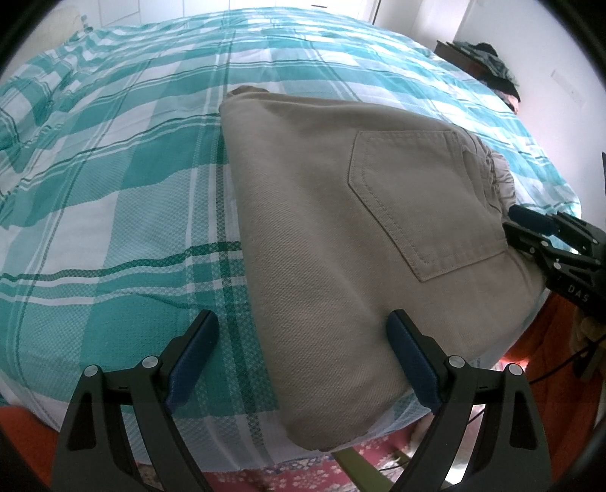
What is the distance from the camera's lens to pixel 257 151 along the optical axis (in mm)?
131

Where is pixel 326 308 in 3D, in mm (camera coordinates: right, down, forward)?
(11, 25, 96)

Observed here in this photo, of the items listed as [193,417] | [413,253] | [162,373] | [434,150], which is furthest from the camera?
[434,150]

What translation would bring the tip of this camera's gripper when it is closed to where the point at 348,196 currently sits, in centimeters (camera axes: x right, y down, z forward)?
(2.8, -6.6, 0.1)

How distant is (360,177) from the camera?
0.451ft

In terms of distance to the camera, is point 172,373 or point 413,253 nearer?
point 172,373

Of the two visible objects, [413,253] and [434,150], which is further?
[434,150]

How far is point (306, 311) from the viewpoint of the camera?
0.308 ft

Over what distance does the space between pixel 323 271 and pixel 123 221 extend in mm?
142

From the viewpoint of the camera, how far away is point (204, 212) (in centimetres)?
14.1

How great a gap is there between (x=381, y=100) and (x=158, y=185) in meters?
0.290

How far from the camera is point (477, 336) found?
107 mm

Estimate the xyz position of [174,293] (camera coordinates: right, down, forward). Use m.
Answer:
(-0.071, 0.025, 0.118)

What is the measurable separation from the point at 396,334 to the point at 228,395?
0.281 ft

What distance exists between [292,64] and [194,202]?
30.0cm

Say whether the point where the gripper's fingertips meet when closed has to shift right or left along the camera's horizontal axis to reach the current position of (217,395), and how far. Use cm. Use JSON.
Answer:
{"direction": "left", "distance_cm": 4.1}

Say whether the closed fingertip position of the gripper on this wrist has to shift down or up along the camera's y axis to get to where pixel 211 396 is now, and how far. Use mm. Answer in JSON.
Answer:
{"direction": "down", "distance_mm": 38}

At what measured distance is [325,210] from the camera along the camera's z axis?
0.411 feet

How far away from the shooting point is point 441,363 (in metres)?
0.066

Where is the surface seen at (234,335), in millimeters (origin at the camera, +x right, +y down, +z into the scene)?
(-34, 44, 111)

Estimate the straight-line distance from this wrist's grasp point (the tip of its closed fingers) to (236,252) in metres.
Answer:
0.050

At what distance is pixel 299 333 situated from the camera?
9.0 centimetres

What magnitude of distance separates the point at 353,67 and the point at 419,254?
370 mm

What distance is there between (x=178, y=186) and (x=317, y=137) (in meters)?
0.105

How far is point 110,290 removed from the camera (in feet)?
0.356

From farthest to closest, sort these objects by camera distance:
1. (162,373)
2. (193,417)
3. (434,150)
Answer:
1. (434,150)
2. (193,417)
3. (162,373)
